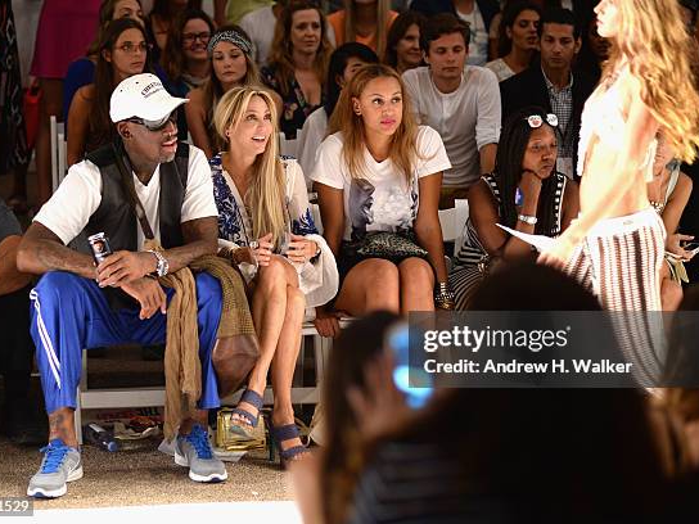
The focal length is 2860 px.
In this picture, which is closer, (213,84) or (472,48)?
(213,84)

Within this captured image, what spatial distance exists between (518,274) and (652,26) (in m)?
3.80

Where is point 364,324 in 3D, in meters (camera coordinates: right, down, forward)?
(0.02, 0.07, 3.02)

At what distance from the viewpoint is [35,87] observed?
13728 mm

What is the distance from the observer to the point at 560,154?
1144 centimetres

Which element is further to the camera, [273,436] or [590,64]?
[590,64]

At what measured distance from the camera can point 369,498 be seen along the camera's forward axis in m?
2.96

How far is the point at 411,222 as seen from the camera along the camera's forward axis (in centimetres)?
1006

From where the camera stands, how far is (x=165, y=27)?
13.2m

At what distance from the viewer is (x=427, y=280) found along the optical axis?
9501 mm

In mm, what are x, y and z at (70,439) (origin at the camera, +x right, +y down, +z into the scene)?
(-842, 536, 8606)

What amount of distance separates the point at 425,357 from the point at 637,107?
3.39 m

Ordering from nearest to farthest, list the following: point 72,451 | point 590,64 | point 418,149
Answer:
point 72,451, point 418,149, point 590,64

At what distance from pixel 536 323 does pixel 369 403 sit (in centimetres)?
26

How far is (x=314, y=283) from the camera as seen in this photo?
9.52m

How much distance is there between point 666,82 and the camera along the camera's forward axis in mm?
6726

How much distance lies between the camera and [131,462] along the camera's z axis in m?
9.12

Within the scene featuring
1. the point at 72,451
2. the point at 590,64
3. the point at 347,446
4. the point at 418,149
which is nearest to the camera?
the point at 347,446

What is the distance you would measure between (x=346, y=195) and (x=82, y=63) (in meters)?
2.06

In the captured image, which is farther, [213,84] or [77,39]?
[77,39]

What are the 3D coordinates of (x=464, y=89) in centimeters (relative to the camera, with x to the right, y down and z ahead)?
(48, -72, 1185)

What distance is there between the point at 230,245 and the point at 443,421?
6699mm

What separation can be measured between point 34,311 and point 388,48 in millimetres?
4375
